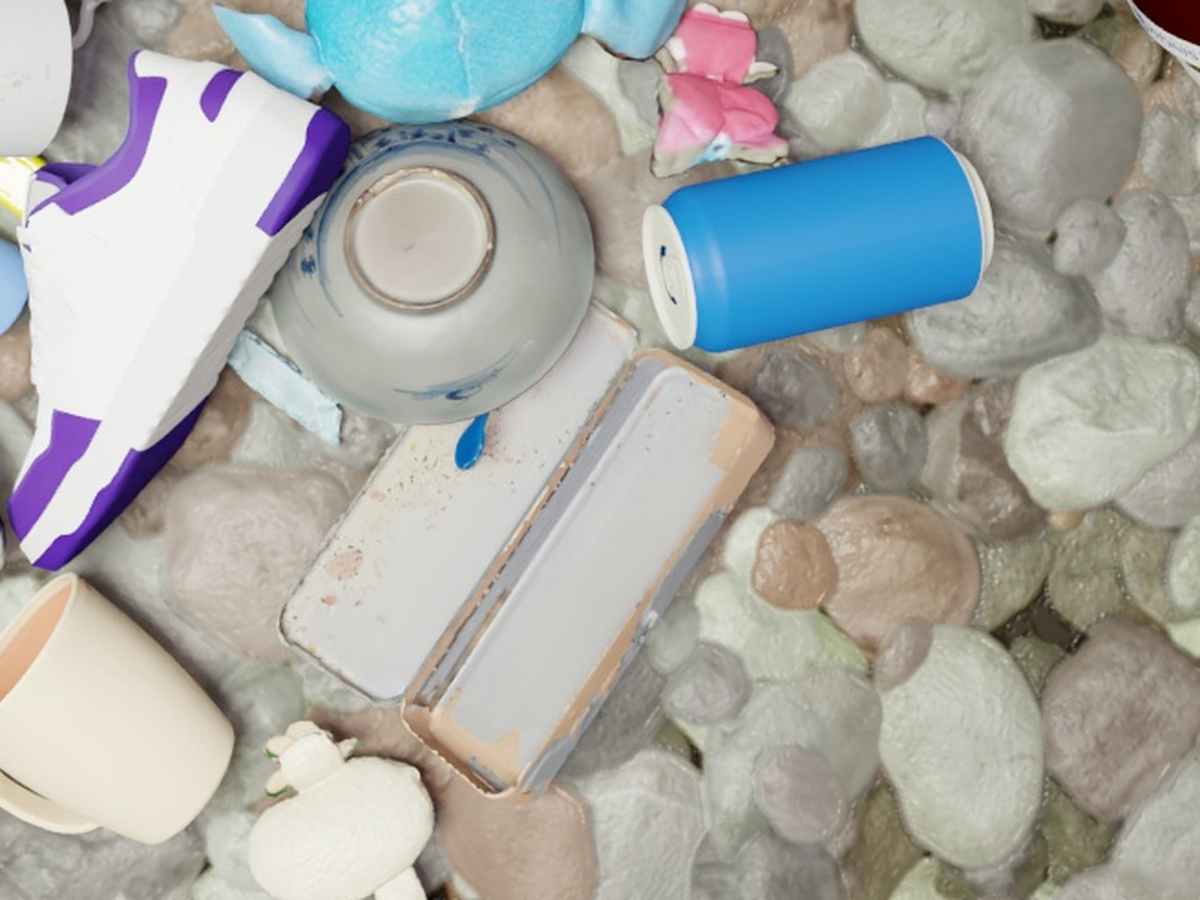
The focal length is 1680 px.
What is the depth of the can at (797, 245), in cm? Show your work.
Edges: (647, 282), (989, 207)
Actual size ≈ 16.3 cm
Size in pixels = √((989 − 647)² + (282 − 207)²) = 350 px
Depth = focal length × actual size ÷ size in pixels = 1680 × 16.3 ÷ 350 = 78.2 cm
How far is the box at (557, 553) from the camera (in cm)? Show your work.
Edges: (666, 351), (412, 732)
Actual size ≈ 21.3 cm
Size in pixels = √((666 − 412)² + (732 − 351)²) = 458 px
Depth = focal length × actual size ÷ size in pixels = 1680 × 21.3 ÷ 458 = 78.1 cm
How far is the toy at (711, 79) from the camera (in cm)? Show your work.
Edges: (701, 2), (701, 164)
Actual size ≈ 7.7 cm
Size in pixels = 164 − 2 = 162 px
Depth = focal length × actual size ÷ size in pixels = 1680 × 7.7 ÷ 162 = 79.9 cm
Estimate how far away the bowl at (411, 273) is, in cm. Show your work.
Edges: (272, 286), (595, 284)
Actual size ≈ 14.4 cm
Size in pixels = √((595 − 272)² + (286 − 284)²) = 323 px
Depth = focal length × actual size ÷ size in pixels = 1680 × 14.4 ÷ 323 = 74.9 cm
